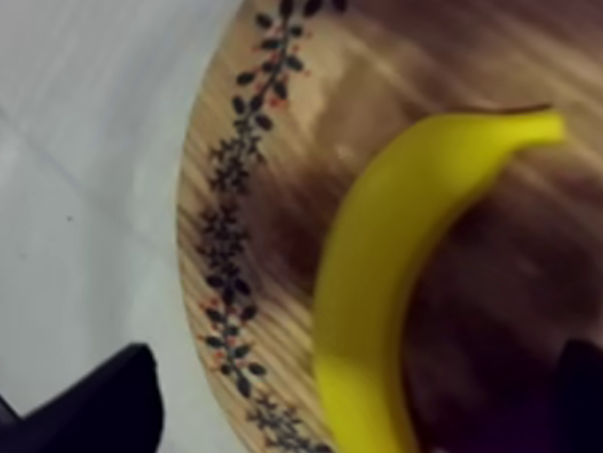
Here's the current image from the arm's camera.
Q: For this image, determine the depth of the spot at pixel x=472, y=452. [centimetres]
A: 18.2
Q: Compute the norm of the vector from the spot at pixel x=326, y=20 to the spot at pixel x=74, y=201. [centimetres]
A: 14.0
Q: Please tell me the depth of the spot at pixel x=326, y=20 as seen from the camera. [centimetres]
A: 21.5
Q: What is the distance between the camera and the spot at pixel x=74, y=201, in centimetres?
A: 27.3
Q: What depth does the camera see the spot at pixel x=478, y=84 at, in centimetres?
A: 20.4
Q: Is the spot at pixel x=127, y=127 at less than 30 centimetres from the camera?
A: Yes
